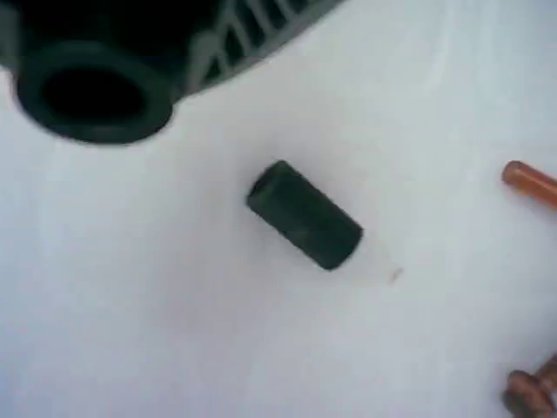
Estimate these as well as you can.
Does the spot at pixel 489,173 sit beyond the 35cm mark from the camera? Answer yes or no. No
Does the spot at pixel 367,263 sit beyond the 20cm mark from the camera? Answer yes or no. Yes
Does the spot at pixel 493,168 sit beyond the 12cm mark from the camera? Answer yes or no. Yes
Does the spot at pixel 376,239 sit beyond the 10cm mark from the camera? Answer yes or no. Yes
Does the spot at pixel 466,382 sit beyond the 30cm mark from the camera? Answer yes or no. No
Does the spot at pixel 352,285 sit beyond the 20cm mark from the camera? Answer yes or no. Yes
